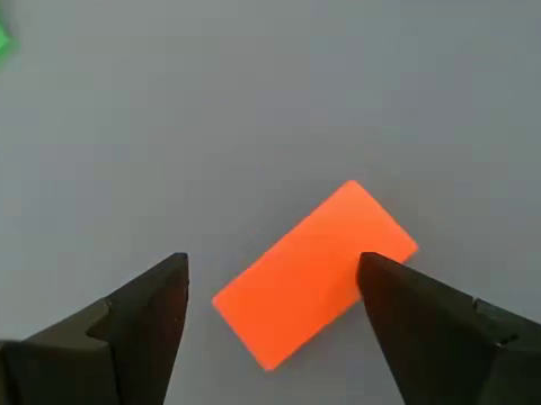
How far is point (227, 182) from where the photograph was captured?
0.468 feet

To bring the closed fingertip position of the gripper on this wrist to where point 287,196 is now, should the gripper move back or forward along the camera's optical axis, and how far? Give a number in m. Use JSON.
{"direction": "forward", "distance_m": 0.028}

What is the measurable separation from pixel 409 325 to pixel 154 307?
0.181 ft

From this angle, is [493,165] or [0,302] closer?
[493,165]

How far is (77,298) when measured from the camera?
147 millimetres

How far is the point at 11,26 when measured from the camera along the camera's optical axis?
17.7 centimetres

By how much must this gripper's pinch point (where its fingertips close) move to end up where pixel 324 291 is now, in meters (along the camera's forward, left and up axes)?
(0.002, -0.015, -0.008)

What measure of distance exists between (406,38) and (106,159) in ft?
0.427

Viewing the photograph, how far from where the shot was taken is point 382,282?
9.3 cm

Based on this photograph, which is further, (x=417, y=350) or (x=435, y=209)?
(x=435, y=209)

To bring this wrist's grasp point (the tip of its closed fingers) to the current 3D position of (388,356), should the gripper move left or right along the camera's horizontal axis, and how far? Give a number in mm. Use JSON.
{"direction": "right", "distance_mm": 28}

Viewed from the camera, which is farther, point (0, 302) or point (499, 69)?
point (0, 302)

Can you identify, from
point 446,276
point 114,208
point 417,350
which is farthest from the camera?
point 114,208

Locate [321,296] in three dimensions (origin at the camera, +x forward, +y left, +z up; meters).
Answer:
(0.111, -0.015, -0.028)

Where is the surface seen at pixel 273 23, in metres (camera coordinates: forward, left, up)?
(0.150, -0.001, 0.074)

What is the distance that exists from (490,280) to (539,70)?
73 mm

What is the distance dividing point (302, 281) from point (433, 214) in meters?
0.052

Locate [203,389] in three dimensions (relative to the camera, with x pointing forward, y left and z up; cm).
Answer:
(13.1, 2.5, -6.9)

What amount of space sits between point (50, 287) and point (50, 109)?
83mm

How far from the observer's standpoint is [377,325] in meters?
0.097

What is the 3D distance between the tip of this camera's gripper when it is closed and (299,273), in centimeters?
0.9

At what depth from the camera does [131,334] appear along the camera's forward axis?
0.200 feet

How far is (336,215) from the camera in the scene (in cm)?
11.4

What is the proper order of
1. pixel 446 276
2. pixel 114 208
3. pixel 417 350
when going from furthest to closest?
1. pixel 114 208
2. pixel 446 276
3. pixel 417 350

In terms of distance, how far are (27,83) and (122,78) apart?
0.054m

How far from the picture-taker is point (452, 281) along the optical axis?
0.123m

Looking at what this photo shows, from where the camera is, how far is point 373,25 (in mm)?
142
